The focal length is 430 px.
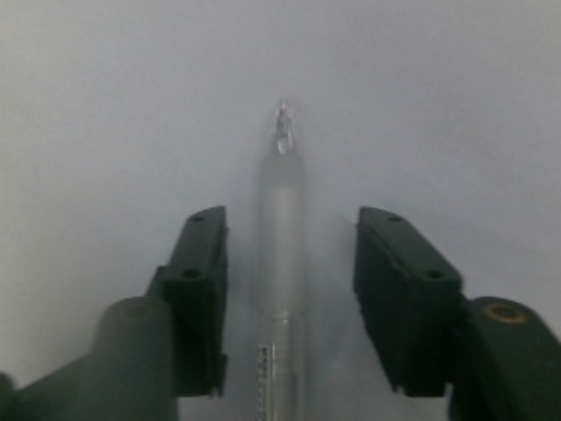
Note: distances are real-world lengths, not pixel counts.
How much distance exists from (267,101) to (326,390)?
3.05 inches

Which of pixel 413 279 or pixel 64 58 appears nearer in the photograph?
pixel 413 279

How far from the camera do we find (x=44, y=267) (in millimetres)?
109

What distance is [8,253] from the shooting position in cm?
10.9

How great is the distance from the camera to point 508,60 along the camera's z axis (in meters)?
0.125

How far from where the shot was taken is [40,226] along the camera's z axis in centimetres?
11.0

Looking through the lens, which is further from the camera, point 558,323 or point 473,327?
point 558,323

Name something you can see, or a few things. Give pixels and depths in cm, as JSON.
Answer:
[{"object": "pen", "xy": [281, 275], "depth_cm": 11.0}]

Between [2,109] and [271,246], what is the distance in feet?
0.275

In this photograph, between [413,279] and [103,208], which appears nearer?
[413,279]

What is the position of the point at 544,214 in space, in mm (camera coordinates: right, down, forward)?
(70, 1, 118)

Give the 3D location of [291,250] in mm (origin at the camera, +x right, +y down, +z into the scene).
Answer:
(3, 10, 111)

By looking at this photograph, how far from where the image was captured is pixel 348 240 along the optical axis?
0.374 feet

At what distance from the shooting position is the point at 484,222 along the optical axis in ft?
0.383

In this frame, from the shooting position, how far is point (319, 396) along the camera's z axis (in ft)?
0.353

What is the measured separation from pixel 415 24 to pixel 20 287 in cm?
13.0

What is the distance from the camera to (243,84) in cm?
11.9

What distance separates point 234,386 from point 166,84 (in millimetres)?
83
